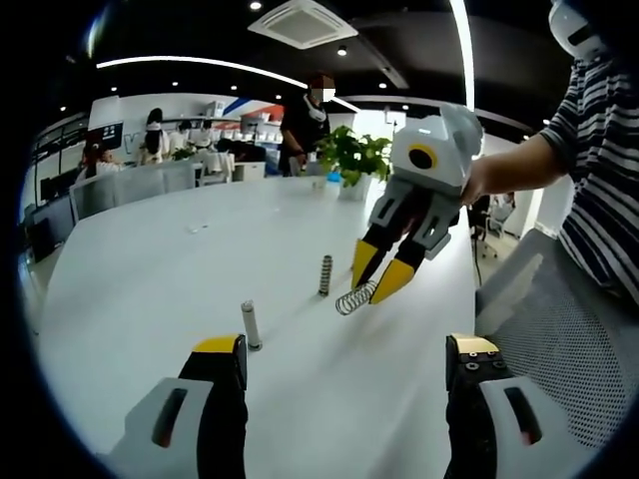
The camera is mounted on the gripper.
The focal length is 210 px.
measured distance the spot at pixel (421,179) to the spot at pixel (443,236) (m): 0.059
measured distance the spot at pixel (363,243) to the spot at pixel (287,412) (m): 0.171
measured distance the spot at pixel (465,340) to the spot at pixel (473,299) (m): 0.293
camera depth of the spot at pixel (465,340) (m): 0.087
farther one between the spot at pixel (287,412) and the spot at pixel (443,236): spot at pixel (443,236)
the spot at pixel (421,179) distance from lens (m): 0.187
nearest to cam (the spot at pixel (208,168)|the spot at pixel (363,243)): spot at pixel (363,243)
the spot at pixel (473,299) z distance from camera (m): 0.315
